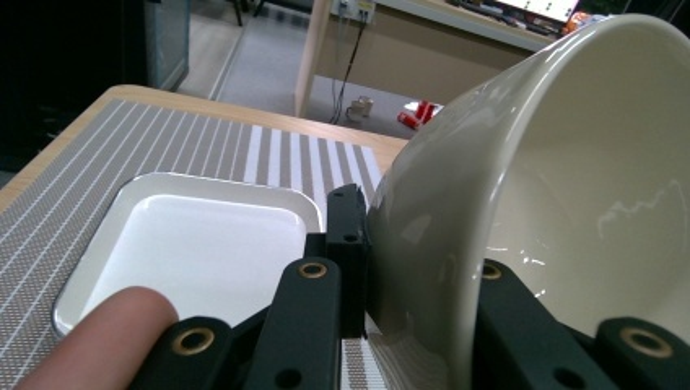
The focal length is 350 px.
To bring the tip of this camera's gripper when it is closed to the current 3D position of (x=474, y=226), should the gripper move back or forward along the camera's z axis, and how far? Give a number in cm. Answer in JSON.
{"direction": "back", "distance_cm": 5.6}

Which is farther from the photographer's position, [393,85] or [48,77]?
[393,85]

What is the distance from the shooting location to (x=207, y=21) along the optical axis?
9.292 feet

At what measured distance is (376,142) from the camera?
18.75 inches

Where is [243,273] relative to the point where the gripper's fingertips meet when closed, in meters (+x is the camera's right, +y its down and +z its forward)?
(-0.082, 0.051, 0.139)

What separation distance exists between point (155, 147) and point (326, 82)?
1430 millimetres

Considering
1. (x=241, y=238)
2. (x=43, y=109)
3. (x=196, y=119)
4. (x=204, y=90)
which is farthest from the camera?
(x=204, y=90)

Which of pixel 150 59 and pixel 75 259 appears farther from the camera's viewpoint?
pixel 150 59

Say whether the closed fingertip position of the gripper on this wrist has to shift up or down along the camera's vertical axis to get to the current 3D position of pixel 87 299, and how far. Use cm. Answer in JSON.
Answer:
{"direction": "down", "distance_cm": 5.5}

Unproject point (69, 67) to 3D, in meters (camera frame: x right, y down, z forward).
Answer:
(-0.827, -0.382, 1.054)

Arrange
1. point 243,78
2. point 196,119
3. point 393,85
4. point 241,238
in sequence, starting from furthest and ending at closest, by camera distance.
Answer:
point 243,78 > point 393,85 > point 196,119 > point 241,238

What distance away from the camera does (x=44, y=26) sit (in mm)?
966

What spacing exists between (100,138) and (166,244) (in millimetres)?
149

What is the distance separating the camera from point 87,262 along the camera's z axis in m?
0.210

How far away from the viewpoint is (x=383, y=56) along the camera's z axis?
4.935 ft

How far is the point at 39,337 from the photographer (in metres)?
0.185

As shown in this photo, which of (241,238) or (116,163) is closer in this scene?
(241,238)

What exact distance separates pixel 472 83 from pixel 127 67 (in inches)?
54.86

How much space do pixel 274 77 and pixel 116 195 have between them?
2.210 metres

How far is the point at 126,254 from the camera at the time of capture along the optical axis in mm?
236

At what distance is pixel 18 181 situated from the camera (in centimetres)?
26.1

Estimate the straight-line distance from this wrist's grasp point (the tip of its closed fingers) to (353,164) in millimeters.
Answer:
304

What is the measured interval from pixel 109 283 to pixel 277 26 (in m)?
3.498

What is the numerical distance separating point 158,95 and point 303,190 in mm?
223

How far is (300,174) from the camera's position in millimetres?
367

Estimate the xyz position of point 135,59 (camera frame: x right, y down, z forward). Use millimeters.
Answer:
(-682, -443, 1151)

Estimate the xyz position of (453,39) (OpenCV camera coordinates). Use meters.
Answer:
(0.462, -0.649, 1.476)
